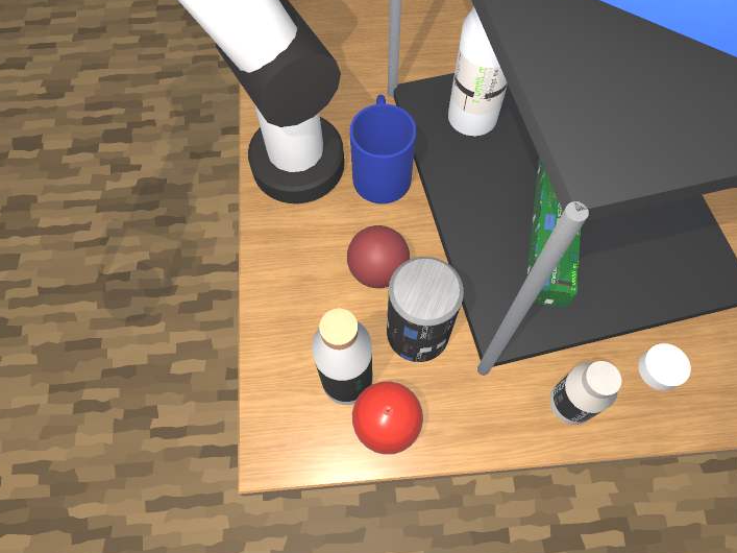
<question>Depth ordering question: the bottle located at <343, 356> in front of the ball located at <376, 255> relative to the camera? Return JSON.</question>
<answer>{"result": true}</answer>
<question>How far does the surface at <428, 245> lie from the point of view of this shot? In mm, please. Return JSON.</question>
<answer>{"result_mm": 696}</answer>
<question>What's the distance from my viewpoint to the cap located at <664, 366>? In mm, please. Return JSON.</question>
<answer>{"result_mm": 618}</answer>
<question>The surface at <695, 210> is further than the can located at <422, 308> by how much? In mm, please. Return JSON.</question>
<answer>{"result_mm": 157}</answer>
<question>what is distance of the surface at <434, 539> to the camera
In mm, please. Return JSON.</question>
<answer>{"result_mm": 1324}</answer>
